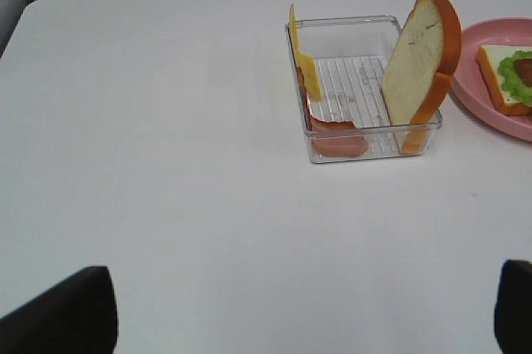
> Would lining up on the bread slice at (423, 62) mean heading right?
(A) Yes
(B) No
(A)
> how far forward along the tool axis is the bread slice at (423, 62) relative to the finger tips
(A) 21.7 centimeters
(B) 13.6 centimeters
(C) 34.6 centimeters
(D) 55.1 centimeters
(C)
